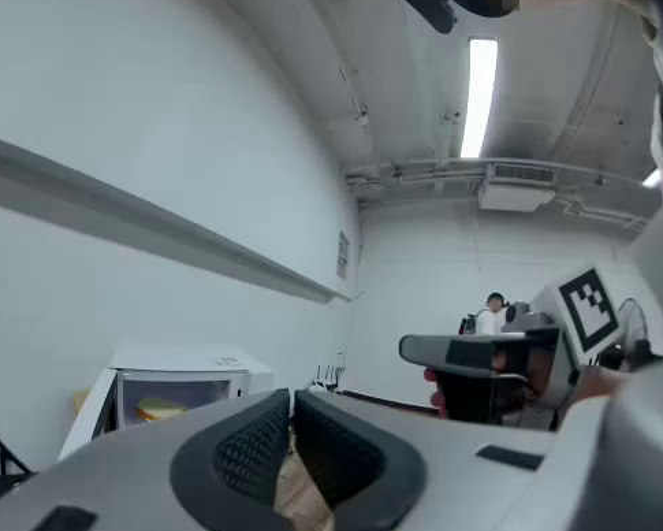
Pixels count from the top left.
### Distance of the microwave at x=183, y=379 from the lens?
Looks like 38.3 cm.

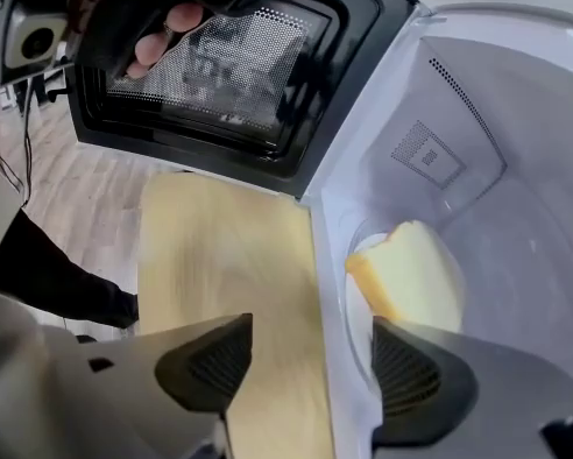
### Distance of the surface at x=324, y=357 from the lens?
Looks like 13.5 cm.

